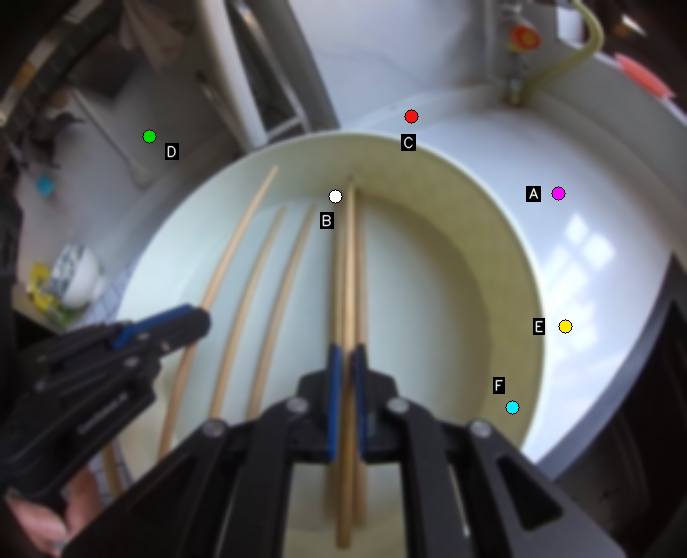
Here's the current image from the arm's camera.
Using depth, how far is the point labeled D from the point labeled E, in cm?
61.5

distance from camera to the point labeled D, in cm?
30.9

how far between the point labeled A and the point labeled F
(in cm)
22.8

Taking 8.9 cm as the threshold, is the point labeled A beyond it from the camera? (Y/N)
Y

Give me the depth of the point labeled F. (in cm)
8.9

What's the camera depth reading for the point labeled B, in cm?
21.6

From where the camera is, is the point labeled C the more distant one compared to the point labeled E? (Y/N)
Y

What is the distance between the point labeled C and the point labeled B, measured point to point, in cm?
15.6

